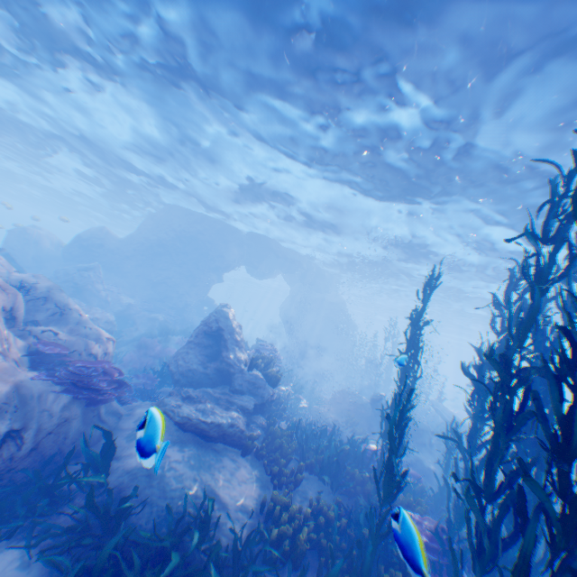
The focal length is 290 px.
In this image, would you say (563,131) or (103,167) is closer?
(563,131)

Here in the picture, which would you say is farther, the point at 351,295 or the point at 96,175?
the point at 351,295

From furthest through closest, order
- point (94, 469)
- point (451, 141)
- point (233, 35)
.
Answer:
point (451, 141)
point (233, 35)
point (94, 469)

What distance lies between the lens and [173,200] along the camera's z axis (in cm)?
2652

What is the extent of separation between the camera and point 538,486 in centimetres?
292

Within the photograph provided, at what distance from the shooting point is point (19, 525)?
522 cm

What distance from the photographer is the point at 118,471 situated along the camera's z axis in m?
6.29

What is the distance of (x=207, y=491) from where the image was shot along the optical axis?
21.3 feet

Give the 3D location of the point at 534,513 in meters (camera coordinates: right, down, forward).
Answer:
(2.52, 2.31, 2.96)

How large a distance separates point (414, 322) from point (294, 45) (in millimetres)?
9159

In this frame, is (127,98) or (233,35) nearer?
(233,35)

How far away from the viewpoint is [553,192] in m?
4.68

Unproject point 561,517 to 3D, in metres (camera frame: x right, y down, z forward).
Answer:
(2.71, 2.28, 2.87)

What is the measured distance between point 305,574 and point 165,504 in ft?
10.1

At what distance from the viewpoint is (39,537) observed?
4762 millimetres

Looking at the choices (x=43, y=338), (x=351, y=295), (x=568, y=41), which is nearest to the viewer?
(x=568, y=41)

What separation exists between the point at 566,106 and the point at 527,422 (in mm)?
8814

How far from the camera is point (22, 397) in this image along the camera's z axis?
244 inches

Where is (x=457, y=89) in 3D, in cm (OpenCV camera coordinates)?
(508, -597, 866)

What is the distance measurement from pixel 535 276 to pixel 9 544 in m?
9.83

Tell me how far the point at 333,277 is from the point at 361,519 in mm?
31416

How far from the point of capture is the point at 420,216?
16516 millimetres

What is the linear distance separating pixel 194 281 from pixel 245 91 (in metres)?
19.8
